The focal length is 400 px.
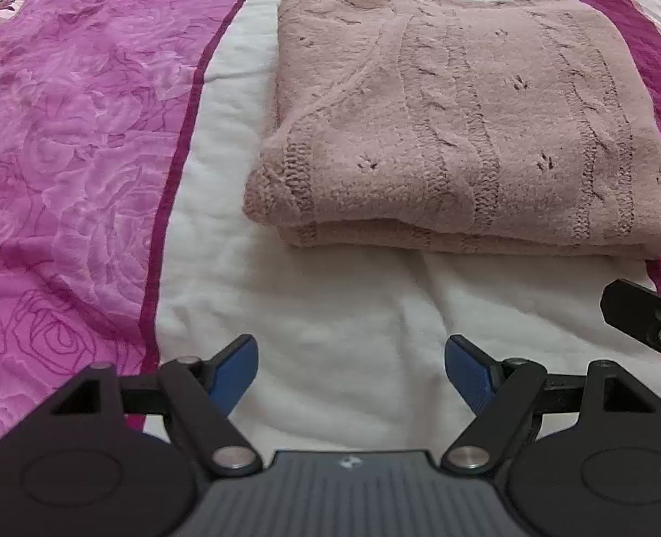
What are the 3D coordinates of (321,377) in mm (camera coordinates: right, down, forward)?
(-4, 48, 173)

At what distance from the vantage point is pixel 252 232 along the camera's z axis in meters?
0.198

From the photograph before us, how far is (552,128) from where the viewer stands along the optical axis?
0.158m

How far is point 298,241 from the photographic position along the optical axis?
185 mm

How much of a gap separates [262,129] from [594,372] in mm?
201

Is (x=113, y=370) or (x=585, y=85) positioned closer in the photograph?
(x=113, y=370)

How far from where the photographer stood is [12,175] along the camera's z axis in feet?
0.674

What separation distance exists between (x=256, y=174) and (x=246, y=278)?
0.202ft

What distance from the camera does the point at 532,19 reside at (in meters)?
0.198

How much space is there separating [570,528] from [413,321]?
0.142m

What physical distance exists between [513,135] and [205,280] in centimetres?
16.0

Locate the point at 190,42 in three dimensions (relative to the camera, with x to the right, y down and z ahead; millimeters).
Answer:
(-116, -179, 271)

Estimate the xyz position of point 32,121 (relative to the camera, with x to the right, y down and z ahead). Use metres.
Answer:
(-0.228, -0.106, 0.226)

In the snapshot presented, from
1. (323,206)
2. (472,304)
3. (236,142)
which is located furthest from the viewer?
(236,142)

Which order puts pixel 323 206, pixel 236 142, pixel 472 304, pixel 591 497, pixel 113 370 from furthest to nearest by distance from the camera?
pixel 236 142
pixel 472 304
pixel 323 206
pixel 113 370
pixel 591 497

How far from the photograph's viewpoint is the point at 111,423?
0.065 metres

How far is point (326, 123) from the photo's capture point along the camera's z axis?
158 mm

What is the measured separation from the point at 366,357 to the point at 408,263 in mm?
50

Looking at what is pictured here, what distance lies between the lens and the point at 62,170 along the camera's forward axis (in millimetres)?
207

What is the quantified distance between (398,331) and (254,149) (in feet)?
0.408

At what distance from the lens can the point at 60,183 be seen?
0.665ft

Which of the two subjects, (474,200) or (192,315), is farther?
(192,315)

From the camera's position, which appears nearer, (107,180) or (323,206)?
(323,206)
